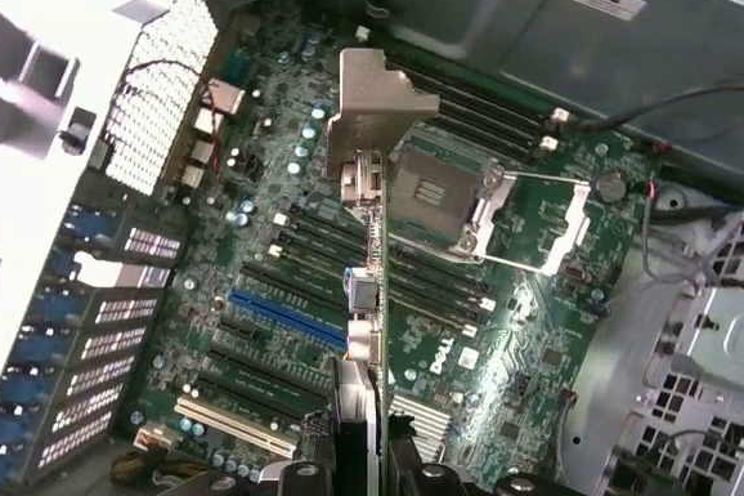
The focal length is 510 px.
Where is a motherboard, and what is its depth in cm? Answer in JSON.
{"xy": [500, 304], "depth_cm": 35.0}
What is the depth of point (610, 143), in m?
0.35
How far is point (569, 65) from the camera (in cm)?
30.4
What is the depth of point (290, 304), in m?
0.35
